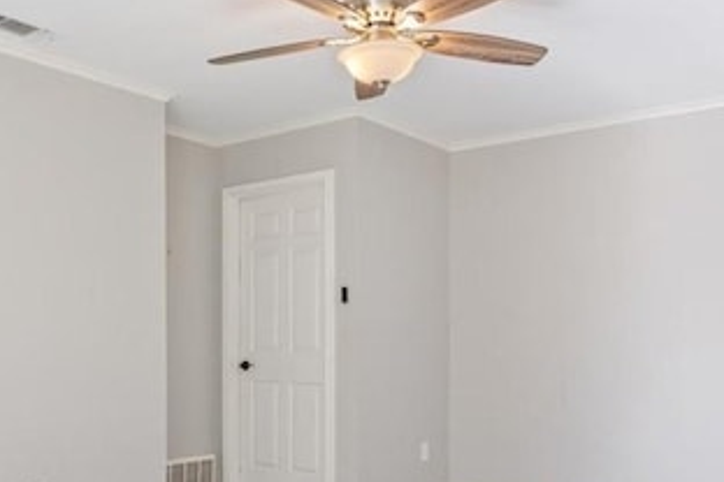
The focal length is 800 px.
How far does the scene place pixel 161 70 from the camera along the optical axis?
411cm

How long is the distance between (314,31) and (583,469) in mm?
3099

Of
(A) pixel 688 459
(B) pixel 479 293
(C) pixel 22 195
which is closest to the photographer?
(C) pixel 22 195

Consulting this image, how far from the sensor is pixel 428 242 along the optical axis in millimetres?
5467

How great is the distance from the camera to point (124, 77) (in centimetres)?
420

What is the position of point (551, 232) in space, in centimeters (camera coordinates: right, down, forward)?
(121, -4, 527)

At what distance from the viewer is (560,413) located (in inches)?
200

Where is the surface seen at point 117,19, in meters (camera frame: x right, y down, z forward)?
(-1.04, -0.93, 3.48)

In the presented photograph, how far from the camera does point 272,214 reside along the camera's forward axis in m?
5.30

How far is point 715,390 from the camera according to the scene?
15.1 feet

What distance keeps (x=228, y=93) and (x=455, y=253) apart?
79.1 inches

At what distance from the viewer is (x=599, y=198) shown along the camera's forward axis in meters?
5.11

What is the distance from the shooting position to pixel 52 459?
369cm

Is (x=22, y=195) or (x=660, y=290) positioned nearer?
(x=22, y=195)

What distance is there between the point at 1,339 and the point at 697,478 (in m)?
3.81

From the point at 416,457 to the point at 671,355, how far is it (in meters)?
1.67

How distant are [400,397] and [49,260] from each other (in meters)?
2.34

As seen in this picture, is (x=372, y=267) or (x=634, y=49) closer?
(x=634, y=49)

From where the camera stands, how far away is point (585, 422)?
4.97 m

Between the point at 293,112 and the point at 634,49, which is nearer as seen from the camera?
the point at 634,49

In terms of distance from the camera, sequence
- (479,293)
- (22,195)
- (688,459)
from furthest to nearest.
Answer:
(479,293) → (688,459) → (22,195)

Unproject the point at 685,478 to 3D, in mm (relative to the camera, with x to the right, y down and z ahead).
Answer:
(1861, 1375, 4613)

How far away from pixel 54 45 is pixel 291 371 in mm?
2369
